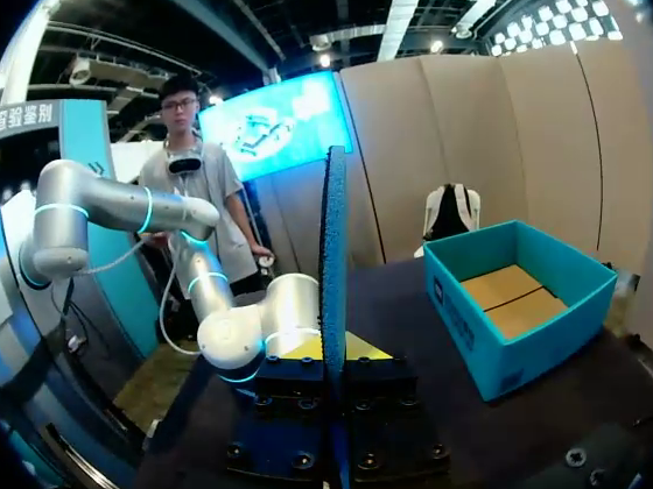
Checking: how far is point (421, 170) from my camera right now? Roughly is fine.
6 feet, roughly.
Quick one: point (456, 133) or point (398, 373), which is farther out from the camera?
That would be point (456, 133).
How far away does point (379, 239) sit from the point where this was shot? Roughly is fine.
I'd say 7 feet.
